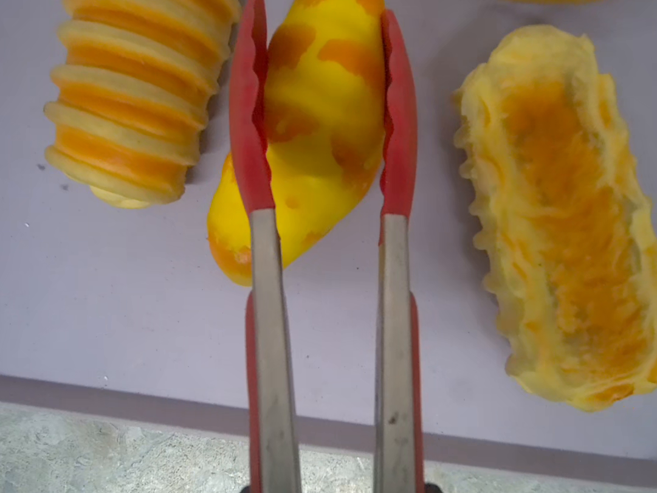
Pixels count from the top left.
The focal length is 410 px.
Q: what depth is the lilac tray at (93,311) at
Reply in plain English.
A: The depth of the lilac tray at (93,311) is 20.3 cm.
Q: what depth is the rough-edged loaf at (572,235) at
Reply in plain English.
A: The depth of the rough-edged loaf at (572,235) is 15.3 cm.
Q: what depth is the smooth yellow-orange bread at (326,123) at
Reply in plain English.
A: The depth of the smooth yellow-orange bread at (326,123) is 13.8 cm.
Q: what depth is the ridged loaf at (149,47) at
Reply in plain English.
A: The depth of the ridged loaf at (149,47) is 15.9 cm.
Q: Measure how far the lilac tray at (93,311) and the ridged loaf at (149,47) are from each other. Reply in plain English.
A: A straight line from the lilac tray at (93,311) to the ridged loaf at (149,47) would be 11.9 cm long.
